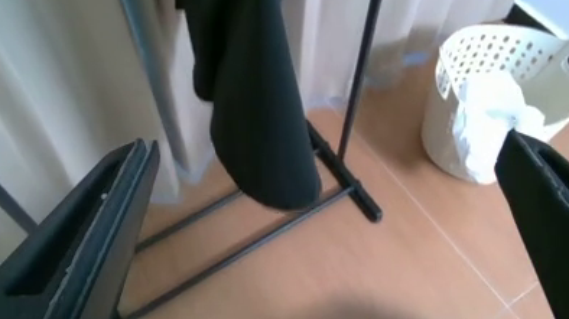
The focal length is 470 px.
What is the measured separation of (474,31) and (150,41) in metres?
0.921

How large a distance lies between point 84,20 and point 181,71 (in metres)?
0.251

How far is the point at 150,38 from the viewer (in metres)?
0.942

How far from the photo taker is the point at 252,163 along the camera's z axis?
2.479 ft

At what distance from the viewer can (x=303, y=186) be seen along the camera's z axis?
78.5cm

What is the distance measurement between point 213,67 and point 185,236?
30.37 inches

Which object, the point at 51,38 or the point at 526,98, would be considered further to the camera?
the point at 526,98

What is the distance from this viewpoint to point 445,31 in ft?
5.347

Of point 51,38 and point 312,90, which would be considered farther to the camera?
point 312,90

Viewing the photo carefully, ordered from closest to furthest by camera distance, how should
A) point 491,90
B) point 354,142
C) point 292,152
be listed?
1. point 292,152
2. point 491,90
3. point 354,142

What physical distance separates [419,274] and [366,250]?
0.527ft

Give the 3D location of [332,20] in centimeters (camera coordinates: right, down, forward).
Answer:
(12.6, -36.1, 123.6)

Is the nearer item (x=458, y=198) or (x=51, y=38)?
(x=51, y=38)

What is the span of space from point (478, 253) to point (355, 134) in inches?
21.12

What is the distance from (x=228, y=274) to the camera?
1.287m

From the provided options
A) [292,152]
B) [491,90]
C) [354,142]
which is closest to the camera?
[292,152]

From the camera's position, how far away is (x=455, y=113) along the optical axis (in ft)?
3.938

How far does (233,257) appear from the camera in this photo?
4.268 feet

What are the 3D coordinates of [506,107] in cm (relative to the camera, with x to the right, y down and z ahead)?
(56.5, -13.3, 119.3)

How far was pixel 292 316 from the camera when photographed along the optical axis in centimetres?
122.4

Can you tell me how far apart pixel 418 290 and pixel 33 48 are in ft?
3.506

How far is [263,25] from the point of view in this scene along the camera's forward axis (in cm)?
57.8

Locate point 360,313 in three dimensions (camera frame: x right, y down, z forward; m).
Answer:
(0.200, 0.408, 1.231)
